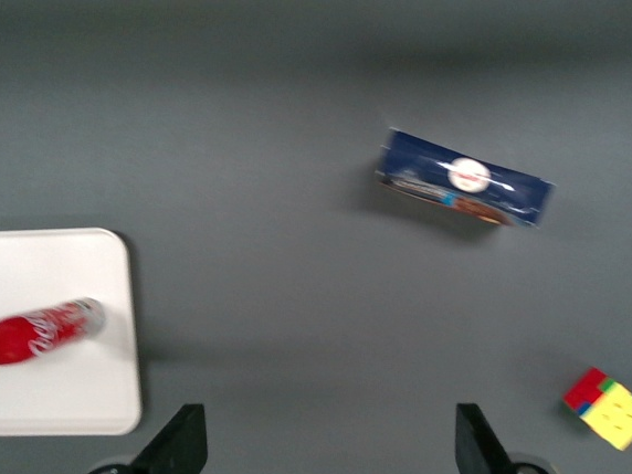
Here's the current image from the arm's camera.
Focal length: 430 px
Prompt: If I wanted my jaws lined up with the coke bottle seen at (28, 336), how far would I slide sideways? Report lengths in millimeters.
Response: Left 320 mm

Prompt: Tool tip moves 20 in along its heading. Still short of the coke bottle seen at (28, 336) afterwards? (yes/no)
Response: No

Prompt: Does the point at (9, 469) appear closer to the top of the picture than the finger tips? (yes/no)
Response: No

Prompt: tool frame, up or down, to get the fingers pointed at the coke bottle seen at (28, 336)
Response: Down

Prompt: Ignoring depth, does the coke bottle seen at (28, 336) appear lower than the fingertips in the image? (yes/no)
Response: No

